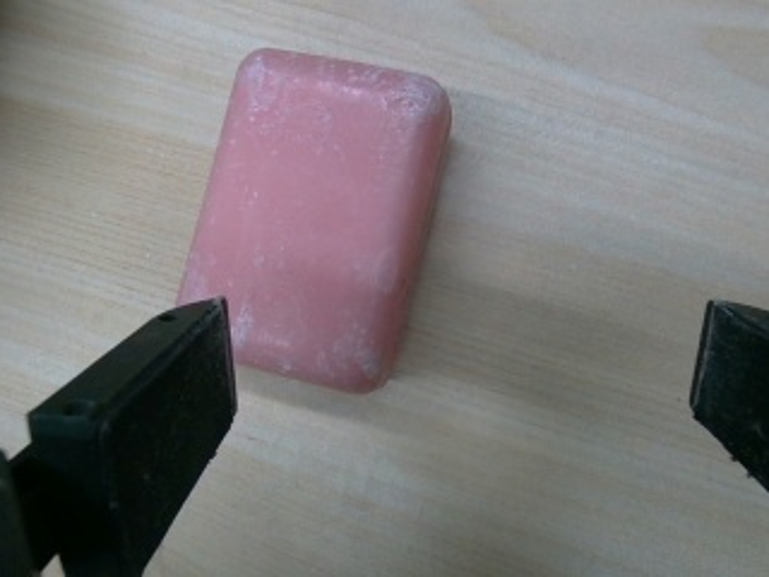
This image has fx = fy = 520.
| width of the pink soap bar | 5.3 centimetres |
| measured depth of the pink soap bar | 12.1 centimetres |
| approx. length of the pink soap bar | 7.4 centimetres |
